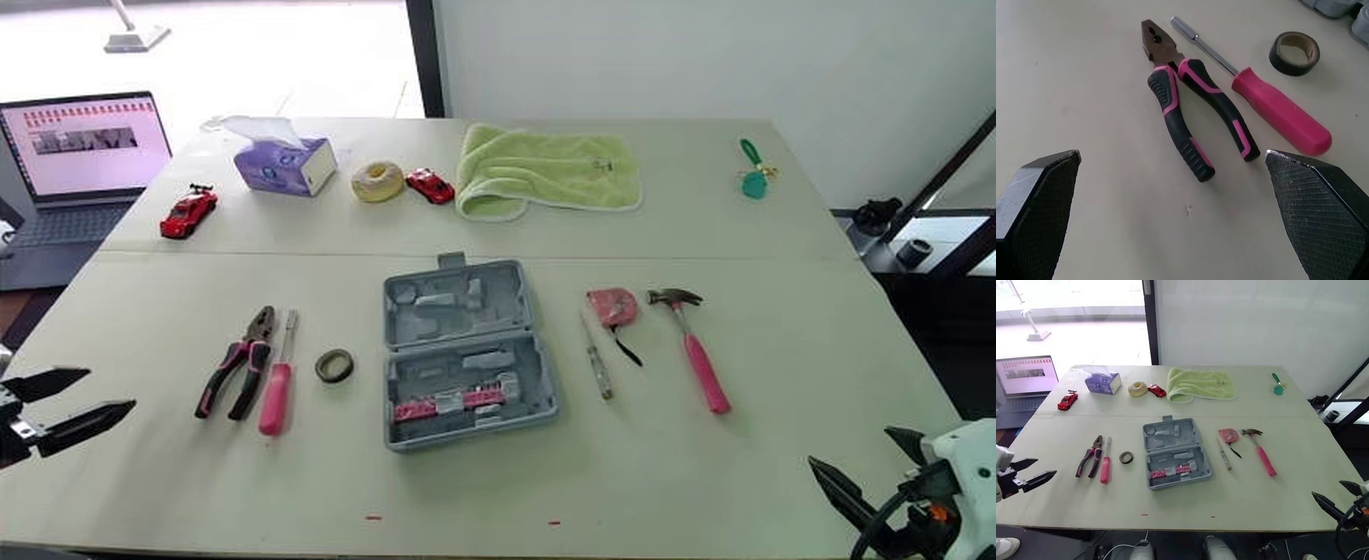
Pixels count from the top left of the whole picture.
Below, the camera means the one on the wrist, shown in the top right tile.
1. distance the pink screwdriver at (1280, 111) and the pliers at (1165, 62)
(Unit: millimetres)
100 mm
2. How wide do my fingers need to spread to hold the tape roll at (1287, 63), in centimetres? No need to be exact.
4 cm
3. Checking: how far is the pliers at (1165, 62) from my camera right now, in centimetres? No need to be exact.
23 cm
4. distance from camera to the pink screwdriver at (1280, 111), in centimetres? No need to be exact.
21 cm
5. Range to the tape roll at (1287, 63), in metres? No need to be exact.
0.24 m
